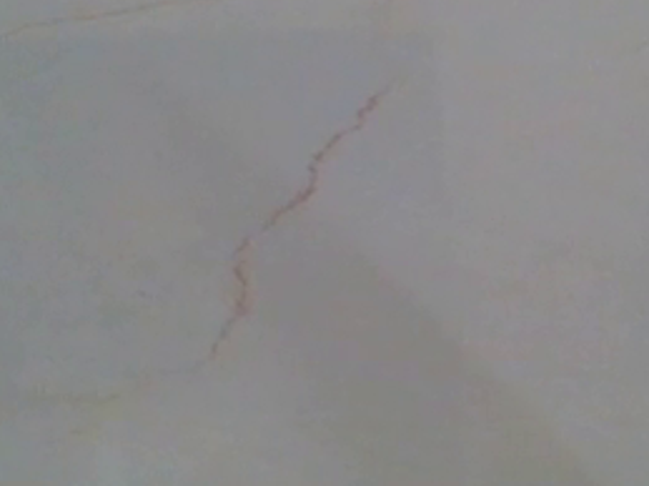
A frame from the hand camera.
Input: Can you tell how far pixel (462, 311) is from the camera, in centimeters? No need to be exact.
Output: ~21 cm
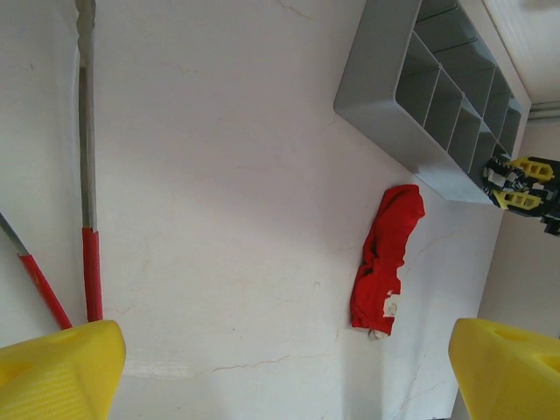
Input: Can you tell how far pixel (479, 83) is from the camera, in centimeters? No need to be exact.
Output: ~45 cm
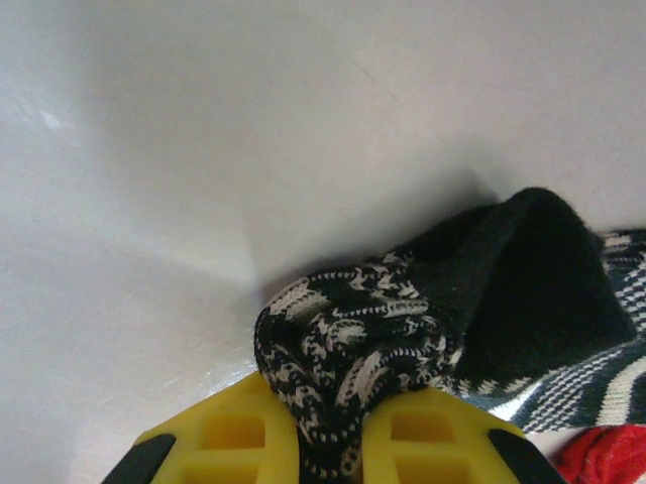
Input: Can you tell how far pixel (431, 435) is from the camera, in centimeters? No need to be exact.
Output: ~7 cm
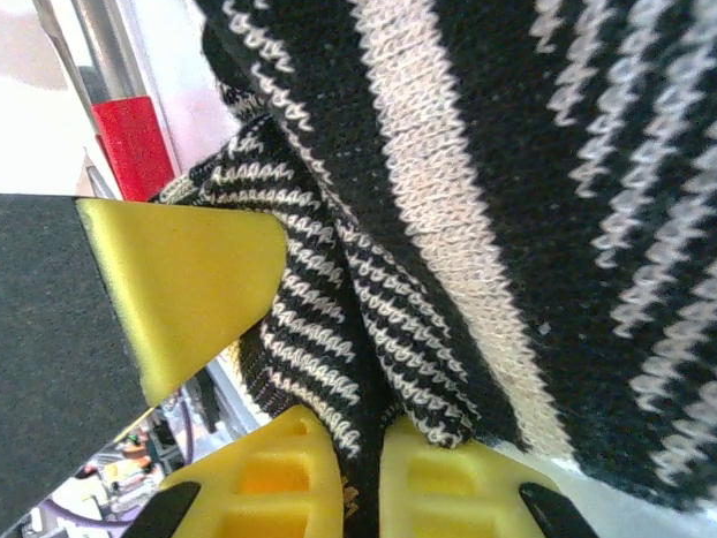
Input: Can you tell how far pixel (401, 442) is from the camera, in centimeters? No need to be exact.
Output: ~7 cm
